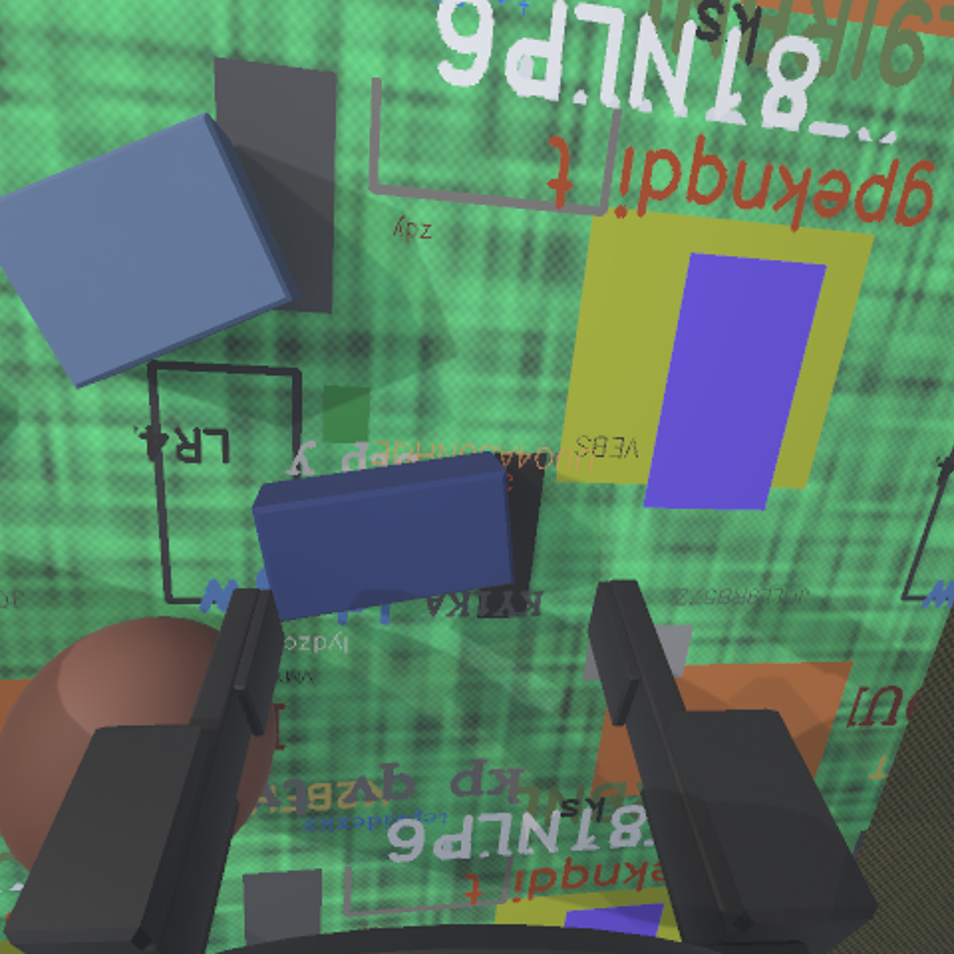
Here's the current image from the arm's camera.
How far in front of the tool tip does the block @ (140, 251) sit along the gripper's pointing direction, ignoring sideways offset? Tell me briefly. Looks like 3.0 centimetres.
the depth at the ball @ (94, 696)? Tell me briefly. Estimated at 11.0 centimetres.
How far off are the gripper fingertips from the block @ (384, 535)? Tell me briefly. About 2.2 centimetres.
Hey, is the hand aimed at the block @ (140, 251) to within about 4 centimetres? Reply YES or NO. NO
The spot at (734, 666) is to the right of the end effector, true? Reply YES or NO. YES
